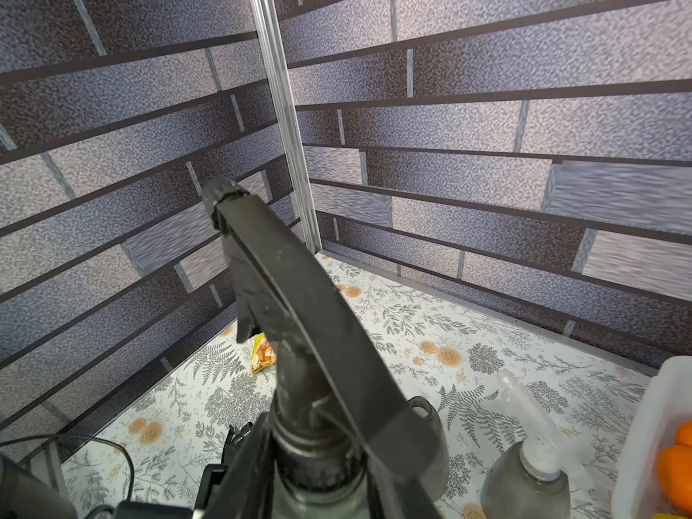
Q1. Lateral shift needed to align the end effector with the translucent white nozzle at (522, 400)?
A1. Right 19.0 centimeters

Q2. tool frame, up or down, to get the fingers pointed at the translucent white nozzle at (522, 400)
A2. Down

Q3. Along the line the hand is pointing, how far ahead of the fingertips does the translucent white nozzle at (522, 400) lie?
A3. 12.8 centimeters

